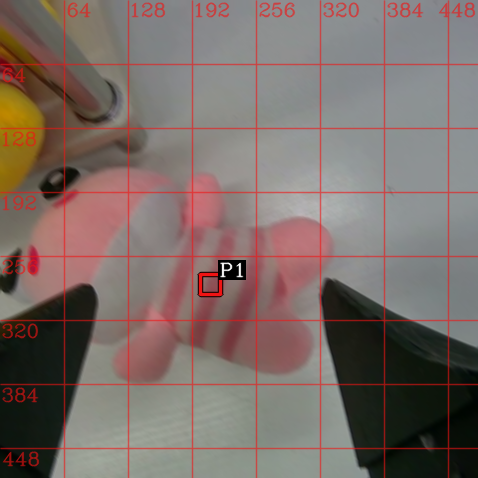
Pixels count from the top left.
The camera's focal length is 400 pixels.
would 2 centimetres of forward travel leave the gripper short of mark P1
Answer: yes
